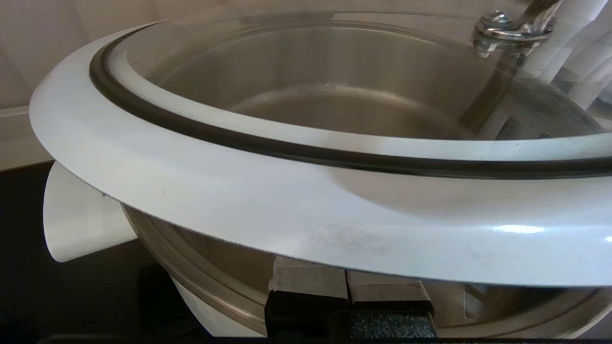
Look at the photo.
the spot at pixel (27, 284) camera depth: 22.7 cm
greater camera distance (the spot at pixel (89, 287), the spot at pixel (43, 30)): The spot at pixel (43, 30)
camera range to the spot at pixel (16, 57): 30.4 cm
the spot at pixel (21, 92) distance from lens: 32.3 cm
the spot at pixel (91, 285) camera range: 23.0 cm
